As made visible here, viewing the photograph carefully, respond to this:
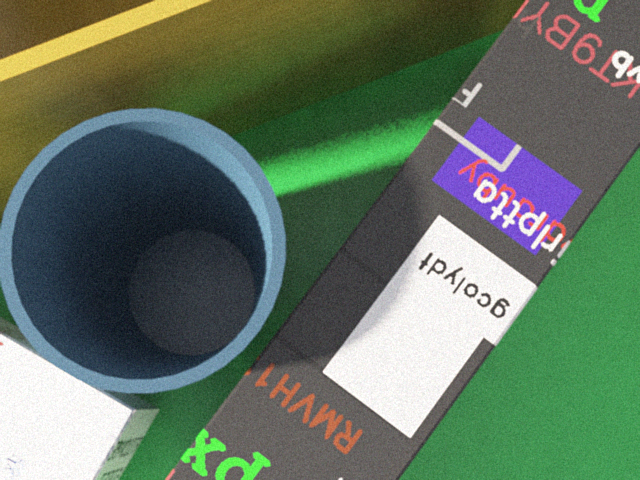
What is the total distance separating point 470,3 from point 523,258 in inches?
3.70

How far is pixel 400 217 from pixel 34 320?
0.09 meters

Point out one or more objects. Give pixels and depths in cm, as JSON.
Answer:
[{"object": "cup", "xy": [141, 250], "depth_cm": 35.4}]

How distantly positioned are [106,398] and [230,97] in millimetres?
92

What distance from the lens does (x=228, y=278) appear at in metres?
0.36

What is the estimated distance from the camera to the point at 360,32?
1.031 feet

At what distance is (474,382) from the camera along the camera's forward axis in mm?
356

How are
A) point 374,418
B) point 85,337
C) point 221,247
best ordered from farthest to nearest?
point 221,247 → point 85,337 → point 374,418

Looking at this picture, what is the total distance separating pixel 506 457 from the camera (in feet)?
1.16

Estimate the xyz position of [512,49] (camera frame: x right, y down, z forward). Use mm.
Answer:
(48, -47, 278)

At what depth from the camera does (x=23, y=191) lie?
25.7 cm

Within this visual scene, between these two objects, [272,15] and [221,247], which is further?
[221,247]

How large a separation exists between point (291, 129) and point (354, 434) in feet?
0.43

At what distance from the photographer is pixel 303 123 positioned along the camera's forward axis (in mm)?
368

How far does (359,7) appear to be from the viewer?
0.962 feet

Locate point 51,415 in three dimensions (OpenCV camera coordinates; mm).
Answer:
(-73, 48, 308)

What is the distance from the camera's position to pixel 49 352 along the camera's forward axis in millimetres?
252

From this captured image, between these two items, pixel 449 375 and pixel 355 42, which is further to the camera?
pixel 355 42
